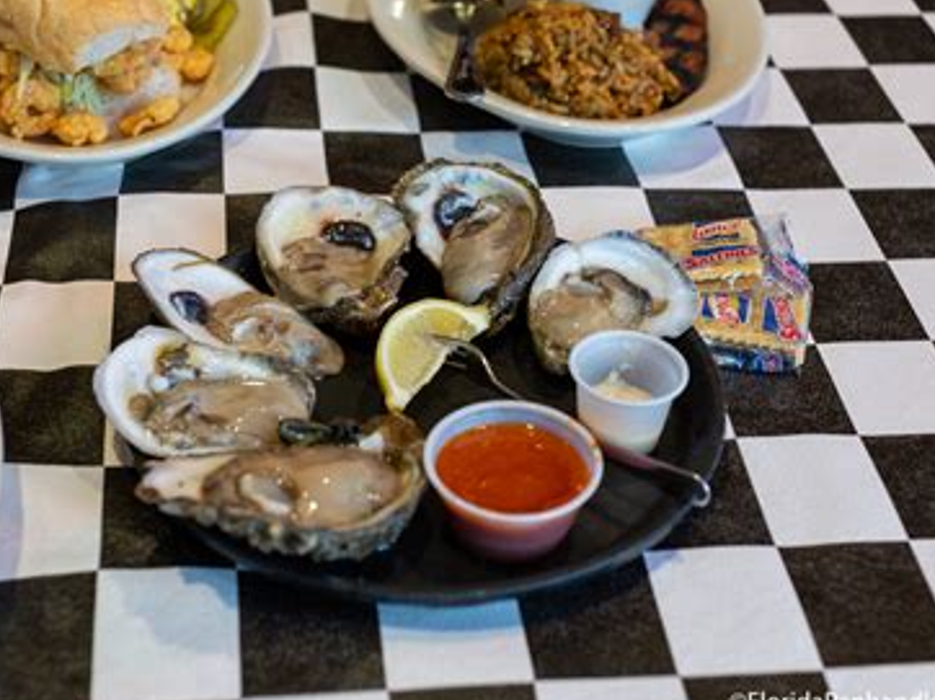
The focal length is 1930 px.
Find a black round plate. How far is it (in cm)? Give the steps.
Location: (432, 541)
Edge pixels: (189, 525), (721, 453)
Apparent size = sqrt((721 - 189)^2 + (525 - 453)^2) = 537 px
Actual size ≈ 19.2 cm
Distance from the camera = focal length * actual size / apparent size = 1930 * 19.2 / 537 = 69.0 cm
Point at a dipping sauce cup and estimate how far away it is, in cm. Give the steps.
Location: (504, 523)
Edge pixels: (507, 401), (517, 559)
Apparent size = sqrt((517 - 507)^2 + (559 - 401)^2) = 158 px
Actual size ≈ 5.5 cm
Distance from the camera = focal length * actual size / apparent size = 1930 * 5.5 / 158 = 67.2 cm
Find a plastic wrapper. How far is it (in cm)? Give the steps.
Location: (745, 290)
Edge pixels: (701, 223), (796, 368)
Apparent size = sqrt((796 - 701)^2 + (368 - 223)^2) = 173 px
Actual size ≈ 7.2 cm
Distance from the camera = focal length * actual size / apparent size = 1930 * 7.2 / 173 = 80.3 cm
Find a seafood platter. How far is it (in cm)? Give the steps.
Location: (404, 393)
Edge pixels: (94, 383), (719, 393)
Apparent size = sqrt((719 - 94)^2 + (393 - 383)^2) = 625 px
Actual size ≈ 23.4 cm
Distance from the camera = focal length * actual size / apparent size = 1930 * 23.4 / 625 = 72.3 cm
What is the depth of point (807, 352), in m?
0.80
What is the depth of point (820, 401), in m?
0.78
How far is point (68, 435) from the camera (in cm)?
74.9
